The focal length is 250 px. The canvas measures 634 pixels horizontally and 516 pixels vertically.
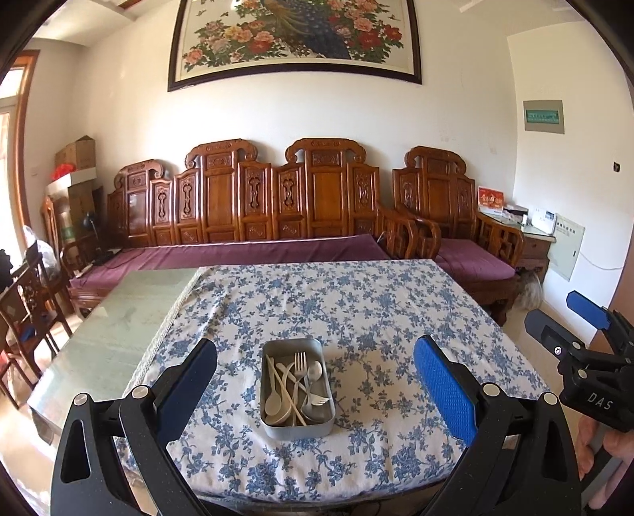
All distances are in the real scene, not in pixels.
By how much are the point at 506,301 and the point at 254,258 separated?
5.078 feet

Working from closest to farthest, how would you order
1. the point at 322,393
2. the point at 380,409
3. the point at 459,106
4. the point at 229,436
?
the point at 229,436 < the point at 380,409 < the point at 322,393 < the point at 459,106

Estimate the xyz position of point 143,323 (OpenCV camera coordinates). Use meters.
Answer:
(-0.526, 0.190, 0.588)

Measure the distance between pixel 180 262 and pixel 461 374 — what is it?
4.768ft

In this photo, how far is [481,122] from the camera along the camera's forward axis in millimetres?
1433

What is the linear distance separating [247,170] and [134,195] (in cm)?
94.3

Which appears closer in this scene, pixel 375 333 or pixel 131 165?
pixel 375 333

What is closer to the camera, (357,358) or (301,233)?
(357,358)

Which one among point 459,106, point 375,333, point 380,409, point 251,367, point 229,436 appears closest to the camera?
point 229,436

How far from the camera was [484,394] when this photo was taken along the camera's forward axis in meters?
0.062

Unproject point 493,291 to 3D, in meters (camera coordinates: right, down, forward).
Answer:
(1.013, 0.179, 1.131)

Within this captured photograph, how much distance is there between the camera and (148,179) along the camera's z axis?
143.8cm

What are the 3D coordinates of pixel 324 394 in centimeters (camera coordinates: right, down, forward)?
(1.4, 26.4, 42.4)

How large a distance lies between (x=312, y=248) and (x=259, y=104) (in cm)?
103.4

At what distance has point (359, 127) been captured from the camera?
147.5 centimetres

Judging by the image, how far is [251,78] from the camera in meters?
1.296

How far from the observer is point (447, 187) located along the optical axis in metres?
1.569

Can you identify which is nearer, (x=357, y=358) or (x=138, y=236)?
(x=357, y=358)

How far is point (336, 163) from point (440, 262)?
89.1 centimetres

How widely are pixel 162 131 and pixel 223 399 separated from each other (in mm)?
1817

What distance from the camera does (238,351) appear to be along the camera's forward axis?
20.77 inches

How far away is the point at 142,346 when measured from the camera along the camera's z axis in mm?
501

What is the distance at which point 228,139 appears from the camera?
1453 millimetres
